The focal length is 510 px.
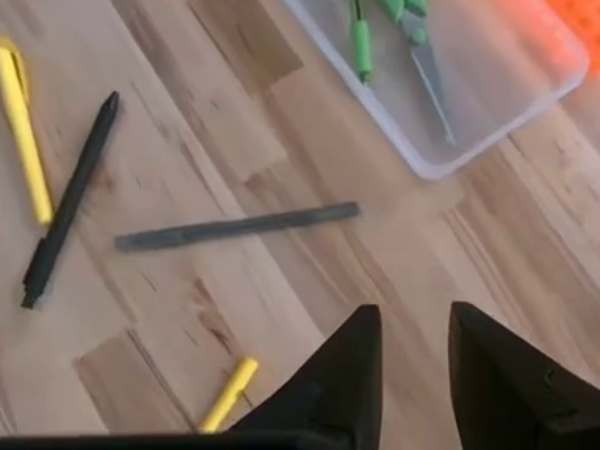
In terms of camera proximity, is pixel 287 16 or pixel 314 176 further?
pixel 287 16

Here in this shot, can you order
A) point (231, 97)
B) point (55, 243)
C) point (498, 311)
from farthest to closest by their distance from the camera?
point (231, 97) → point (55, 243) → point (498, 311)

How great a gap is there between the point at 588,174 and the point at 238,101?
9.48 inches

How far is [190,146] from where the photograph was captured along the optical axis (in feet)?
1.128

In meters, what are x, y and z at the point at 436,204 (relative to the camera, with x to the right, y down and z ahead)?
(0.089, -0.013, 0.323)

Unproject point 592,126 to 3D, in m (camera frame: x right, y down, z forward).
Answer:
(0.203, -0.069, 0.329)

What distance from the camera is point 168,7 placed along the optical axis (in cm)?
37.1

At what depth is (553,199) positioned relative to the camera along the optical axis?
1.046ft

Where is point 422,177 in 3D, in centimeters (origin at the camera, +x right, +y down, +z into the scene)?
(8.1, -3.1, 32.8)

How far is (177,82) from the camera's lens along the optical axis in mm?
356

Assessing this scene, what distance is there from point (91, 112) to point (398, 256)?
0.223 metres

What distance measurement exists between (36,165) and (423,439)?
0.292 m

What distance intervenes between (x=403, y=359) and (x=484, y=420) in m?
0.234

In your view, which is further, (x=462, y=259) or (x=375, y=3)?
(x=375, y=3)

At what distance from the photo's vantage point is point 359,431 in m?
0.059

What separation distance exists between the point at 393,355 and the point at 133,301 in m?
0.161

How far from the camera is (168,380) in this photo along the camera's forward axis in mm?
307

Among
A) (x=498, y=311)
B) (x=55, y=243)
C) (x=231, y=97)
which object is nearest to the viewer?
(x=498, y=311)

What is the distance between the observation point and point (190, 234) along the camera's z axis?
326 millimetres

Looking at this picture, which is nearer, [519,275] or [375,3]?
[519,275]

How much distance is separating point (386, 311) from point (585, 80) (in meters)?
0.216

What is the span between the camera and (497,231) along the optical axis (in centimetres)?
31.6

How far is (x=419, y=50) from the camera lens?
0.347 meters
